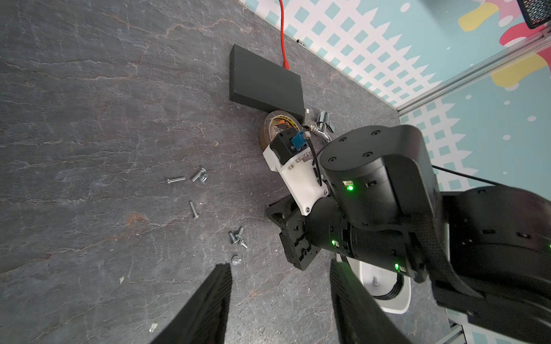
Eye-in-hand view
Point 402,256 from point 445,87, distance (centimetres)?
About 84.0 centimetres.

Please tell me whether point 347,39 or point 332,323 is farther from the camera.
Point 347,39, I'd say.

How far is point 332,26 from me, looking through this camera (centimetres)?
Its depth is about 52.7 centimetres.

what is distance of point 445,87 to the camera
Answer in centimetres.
Roughly 71.1 centimetres from the viewpoint.

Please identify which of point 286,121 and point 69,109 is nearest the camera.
Point 69,109 is closest.

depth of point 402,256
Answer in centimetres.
Close to 15.2 centimetres.

